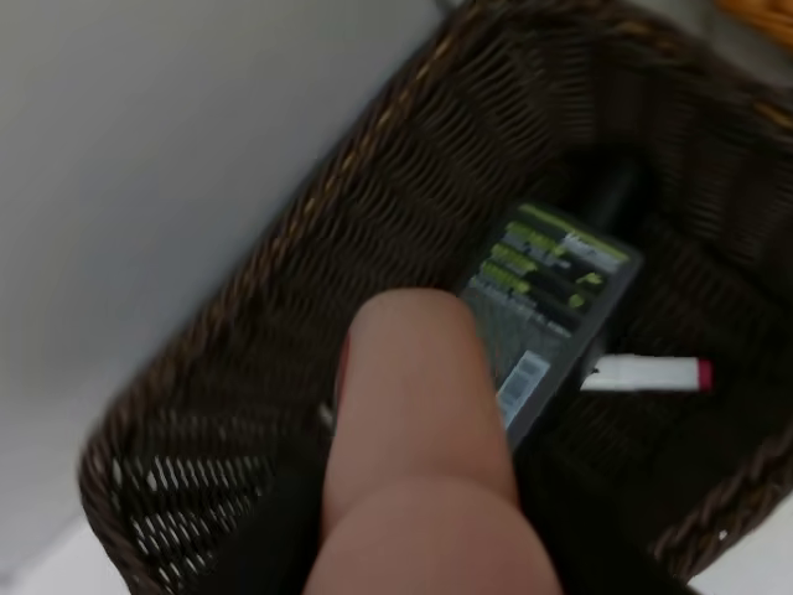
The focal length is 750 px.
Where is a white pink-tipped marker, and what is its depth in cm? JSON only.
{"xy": [646, 373], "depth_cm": 31.6}
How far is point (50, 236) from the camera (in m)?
0.270
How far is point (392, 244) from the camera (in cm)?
33.6
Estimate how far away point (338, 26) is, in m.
0.293
